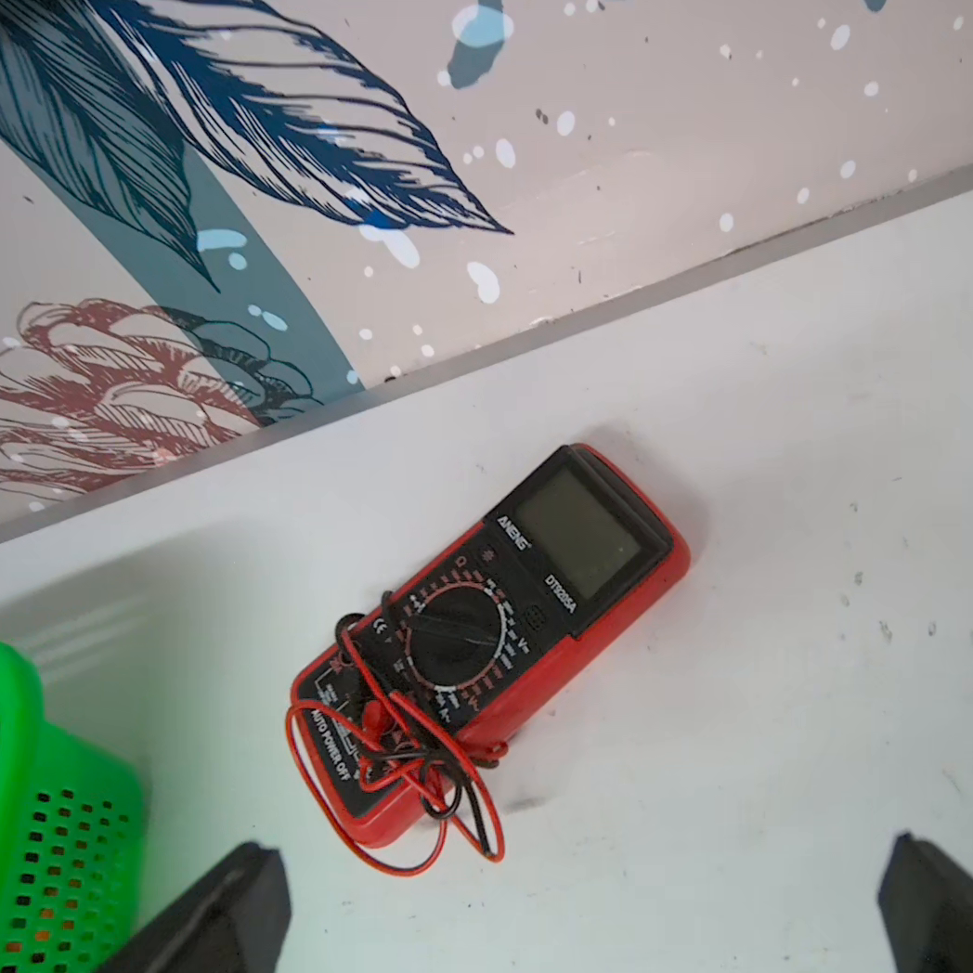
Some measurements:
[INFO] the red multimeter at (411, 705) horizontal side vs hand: left
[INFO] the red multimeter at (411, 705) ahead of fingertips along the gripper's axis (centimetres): 13.8
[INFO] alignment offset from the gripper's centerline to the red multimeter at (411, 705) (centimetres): 7.2 left, 9.6 down
